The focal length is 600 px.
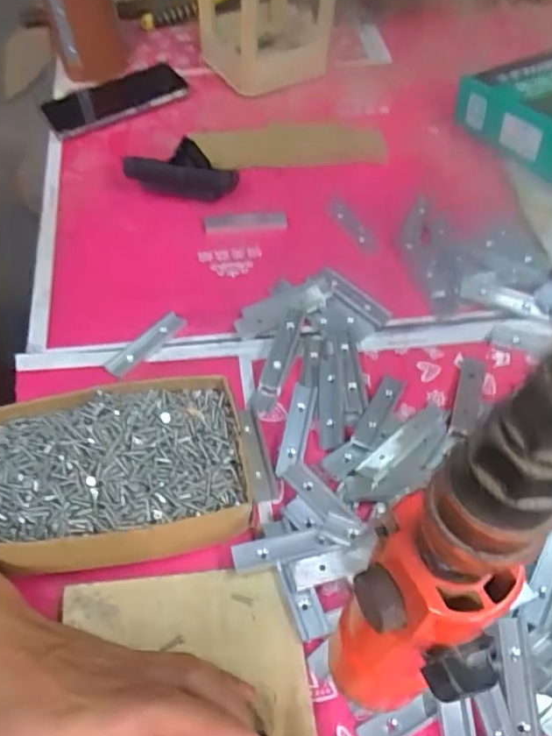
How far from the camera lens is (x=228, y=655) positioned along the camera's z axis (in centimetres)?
35.0

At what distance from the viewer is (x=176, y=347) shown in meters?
0.501

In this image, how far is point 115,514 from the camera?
1.158ft

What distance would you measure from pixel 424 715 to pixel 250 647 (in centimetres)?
10.7

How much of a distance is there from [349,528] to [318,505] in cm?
3.2

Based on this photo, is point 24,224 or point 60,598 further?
point 24,224

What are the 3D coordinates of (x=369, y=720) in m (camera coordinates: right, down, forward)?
(0.053, 0.205, 0.333)

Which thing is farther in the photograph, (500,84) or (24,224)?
(24,224)

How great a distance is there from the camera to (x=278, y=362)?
1.588ft

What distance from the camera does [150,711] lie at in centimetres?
25.8

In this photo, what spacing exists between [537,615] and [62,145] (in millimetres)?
617

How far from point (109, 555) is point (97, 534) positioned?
20mm

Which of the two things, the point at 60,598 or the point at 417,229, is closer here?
the point at 60,598

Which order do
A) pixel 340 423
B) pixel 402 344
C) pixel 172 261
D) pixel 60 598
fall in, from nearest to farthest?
1. pixel 60 598
2. pixel 340 423
3. pixel 402 344
4. pixel 172 261

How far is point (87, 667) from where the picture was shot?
11.45 inches

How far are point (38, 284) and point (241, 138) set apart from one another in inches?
11.45

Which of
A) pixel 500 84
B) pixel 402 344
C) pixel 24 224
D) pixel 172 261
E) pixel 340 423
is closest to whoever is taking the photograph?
pixel 340 423

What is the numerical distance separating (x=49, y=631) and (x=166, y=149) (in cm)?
51.7

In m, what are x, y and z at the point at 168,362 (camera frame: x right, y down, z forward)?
(-0.091, -0.003, 0.497)

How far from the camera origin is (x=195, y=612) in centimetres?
36.3

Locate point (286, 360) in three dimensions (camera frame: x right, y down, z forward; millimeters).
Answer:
(7, -4, 486)

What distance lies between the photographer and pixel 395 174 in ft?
2.154

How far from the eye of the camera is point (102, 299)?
1.848 feet
